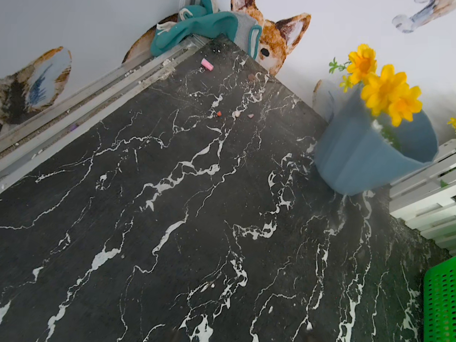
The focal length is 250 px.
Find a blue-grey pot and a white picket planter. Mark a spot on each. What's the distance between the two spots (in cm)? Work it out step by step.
Blue-grey pot: pixel (360, 163), depth ≈ 33.3 cm
White picket planter: pixel (424, 203), depth ≈ 39.0 cm
Difference across the image ≈ 13.8 cm
Depth difference = 39.0 - 33.3 = 5.7 cm
Straight-line distance = √(difference across the image² + depth difference²) = √(13.8² + 5.7²) = 14.9 cm
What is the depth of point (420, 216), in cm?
41.8
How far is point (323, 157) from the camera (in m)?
0.384
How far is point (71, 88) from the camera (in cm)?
34.4
